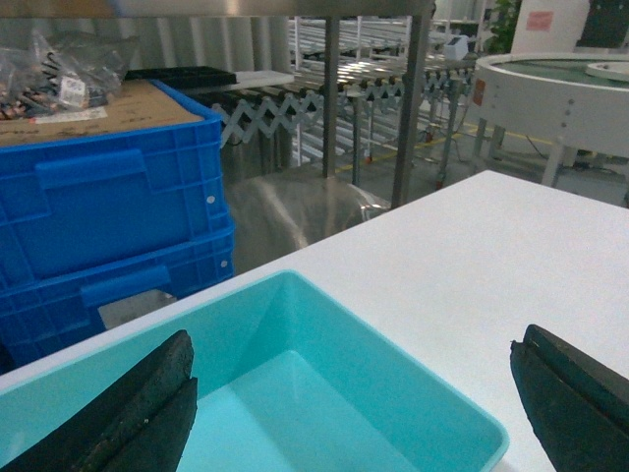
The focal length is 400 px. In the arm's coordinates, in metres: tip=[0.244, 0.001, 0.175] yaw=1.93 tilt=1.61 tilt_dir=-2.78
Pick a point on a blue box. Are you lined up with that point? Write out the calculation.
Blue box: at (307, 390)
Where the gripper would land if lowered vertically: below the picture
Offset right in the picture: about -0.024 m
Offset up in the picture: about 0.191 m
Picture right, in the arm's axes = (cos(yaw), sin(yaw)) = (cos(1.93), sin(1.93)) = (-0.352, 0.936)
Picture up, in the arm's axes = (-sin(yaw), cos(yaw)) = (-0.936, -0.352)
Move = offset right * picture right + offset up * picture up = -0.024 * (-0.352, 0.936) + 0.191 * (-0.936, -0.352) = (-0.170, -0.090) m
Goal = tip + move = (0.244, 0.001) + (-0.170, -0.090) = (0.074, -0.089) m
Distance to move = sqrt((-0.170)^2 + (-0.090)^2) = 0.192 m
Lined up (within 0.02 m)? 0.192 >= 0.02, so no
